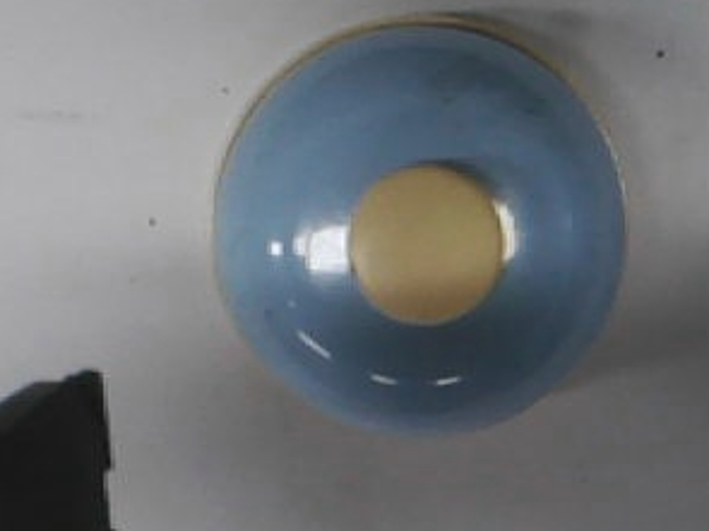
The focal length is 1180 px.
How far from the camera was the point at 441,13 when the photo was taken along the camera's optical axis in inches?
7.30

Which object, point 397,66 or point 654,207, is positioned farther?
point 654,207

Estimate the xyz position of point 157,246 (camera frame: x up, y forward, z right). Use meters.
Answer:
(0.003, 0.193, -0.031)

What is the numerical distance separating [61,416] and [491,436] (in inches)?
4.09

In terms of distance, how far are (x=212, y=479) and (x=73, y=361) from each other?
2.9 centimetres

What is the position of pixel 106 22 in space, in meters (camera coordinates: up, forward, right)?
(0.038, 0.189, -0.038)

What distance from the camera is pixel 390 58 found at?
158 mm

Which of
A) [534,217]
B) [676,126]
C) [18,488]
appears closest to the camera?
[18,488]

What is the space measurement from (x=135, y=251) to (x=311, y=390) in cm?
4.4

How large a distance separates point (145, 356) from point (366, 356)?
51 mm

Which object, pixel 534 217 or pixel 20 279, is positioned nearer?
pixel 534 217

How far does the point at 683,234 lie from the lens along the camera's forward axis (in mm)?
187

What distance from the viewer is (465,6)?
7.29 inches

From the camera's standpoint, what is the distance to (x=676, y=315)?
0.188 metres

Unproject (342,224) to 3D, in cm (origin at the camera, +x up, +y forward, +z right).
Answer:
(0.5, 15.3, -0.2)

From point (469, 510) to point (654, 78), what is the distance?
76 mm

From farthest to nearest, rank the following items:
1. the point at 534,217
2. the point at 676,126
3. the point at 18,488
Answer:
1. the point at 676,126
2. the point at 534,217
3. the point at 18,488

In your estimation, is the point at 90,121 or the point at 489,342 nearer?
the point at 489,342

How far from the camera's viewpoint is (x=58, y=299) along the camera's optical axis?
0.638 ft

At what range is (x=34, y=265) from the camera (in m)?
0.194

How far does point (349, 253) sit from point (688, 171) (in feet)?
0.215

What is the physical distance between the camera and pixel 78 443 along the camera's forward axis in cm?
10.3

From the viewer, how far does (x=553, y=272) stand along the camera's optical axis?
154mm
